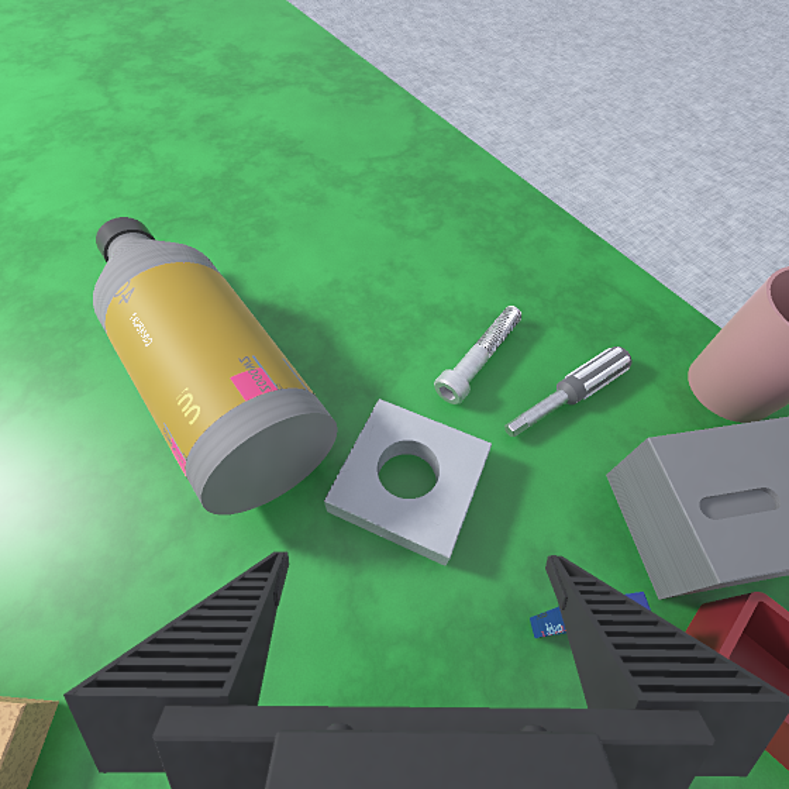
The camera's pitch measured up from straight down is 31°.
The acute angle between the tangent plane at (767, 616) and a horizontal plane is 89°.
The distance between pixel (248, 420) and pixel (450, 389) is 11.1 centimetres.
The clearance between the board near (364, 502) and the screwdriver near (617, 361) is 1.6 centimetres.
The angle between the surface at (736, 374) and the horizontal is 88°.
